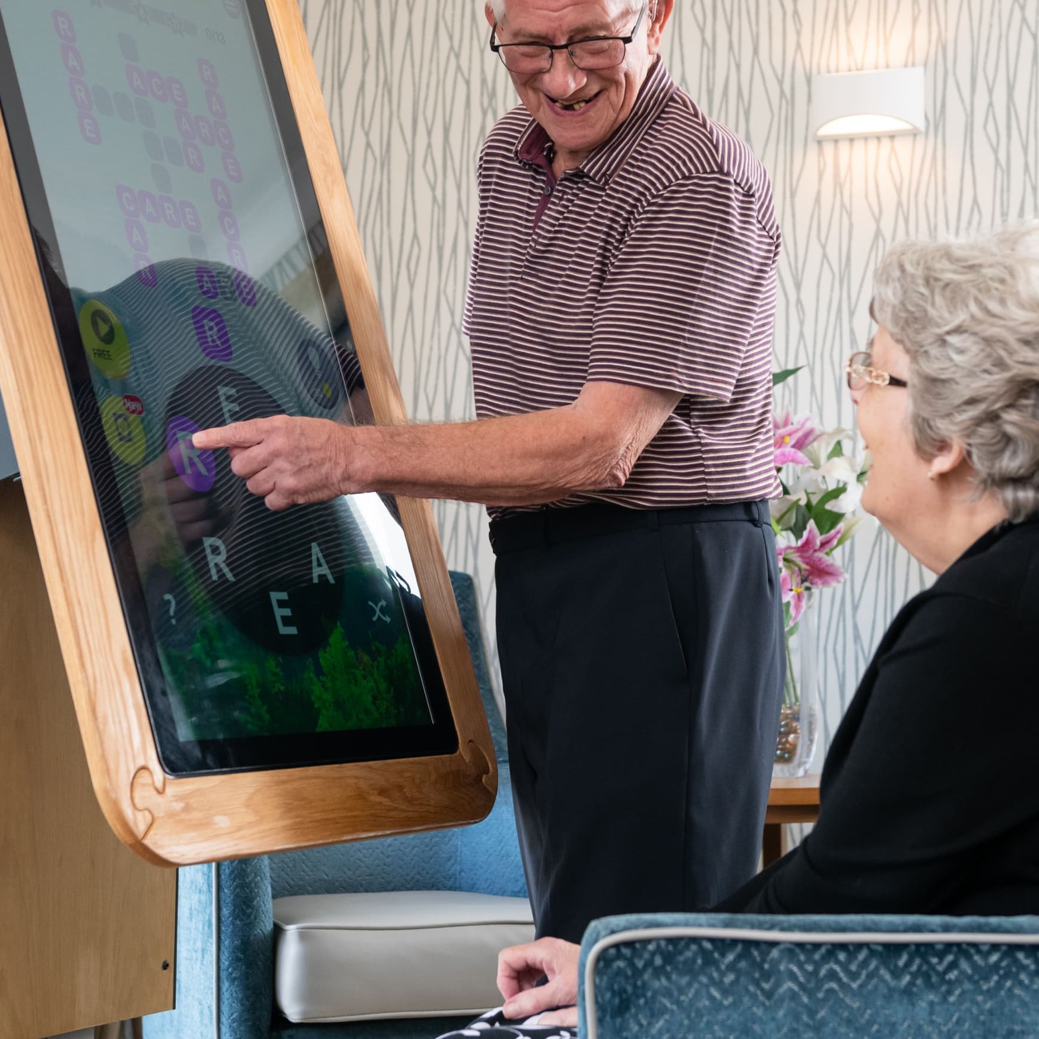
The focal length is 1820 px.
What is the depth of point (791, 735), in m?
3.045
